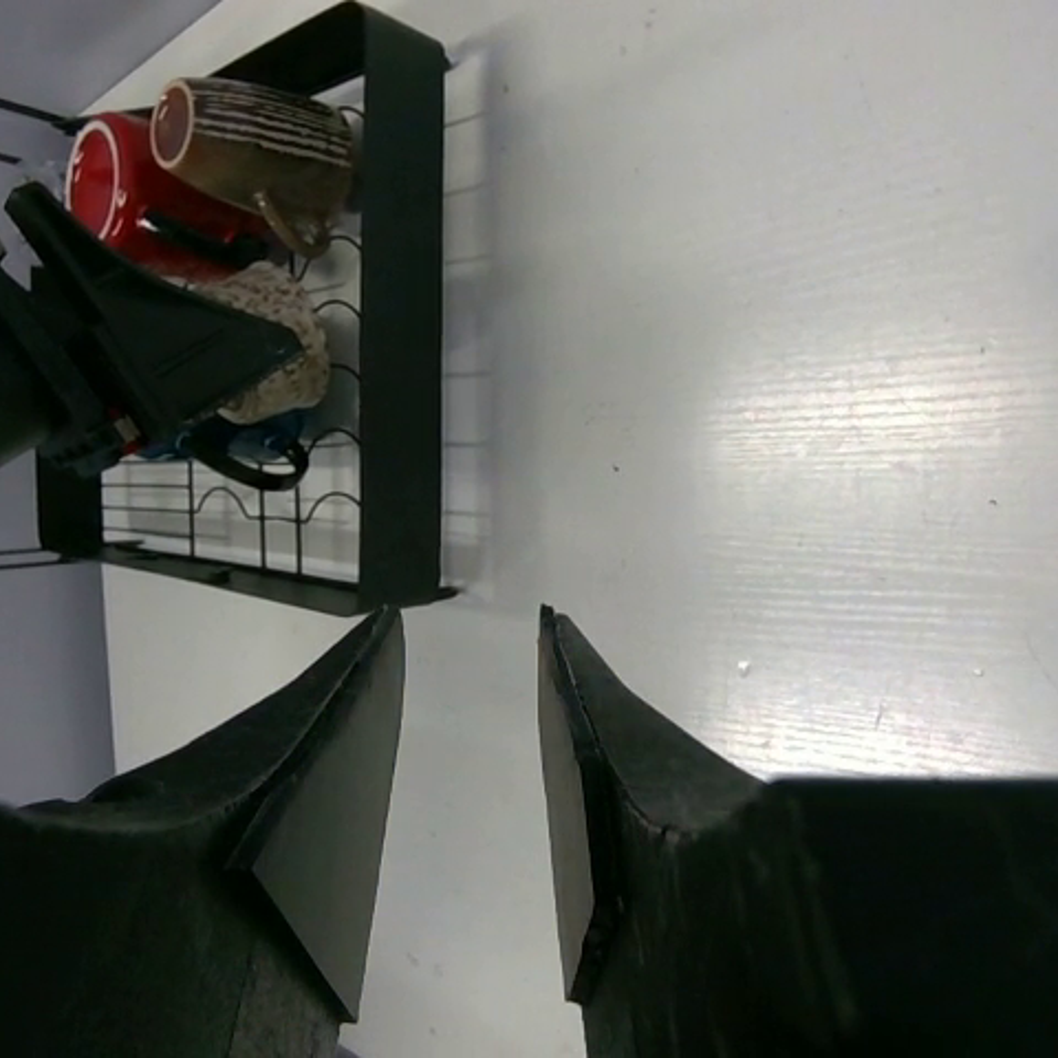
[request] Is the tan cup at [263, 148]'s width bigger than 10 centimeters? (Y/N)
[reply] N.
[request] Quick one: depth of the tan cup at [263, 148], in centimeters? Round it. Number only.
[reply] 42
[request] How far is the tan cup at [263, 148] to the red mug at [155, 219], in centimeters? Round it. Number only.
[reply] 8
